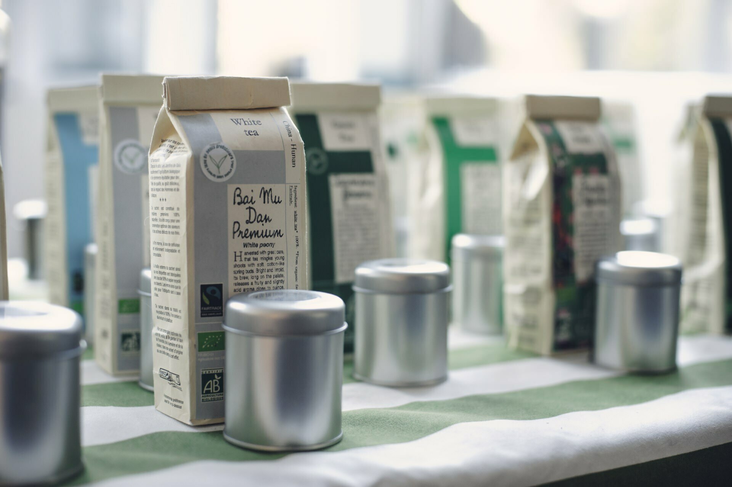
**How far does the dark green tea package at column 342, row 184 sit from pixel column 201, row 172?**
Approximately 19.5 cm

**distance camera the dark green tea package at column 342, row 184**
Approximately 81.0 cm

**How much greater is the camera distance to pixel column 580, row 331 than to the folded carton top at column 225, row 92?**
Approximately 18.6 cm

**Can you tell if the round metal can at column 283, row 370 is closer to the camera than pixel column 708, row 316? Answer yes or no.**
Yes

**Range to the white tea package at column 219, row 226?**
Approximately 63.8 cm

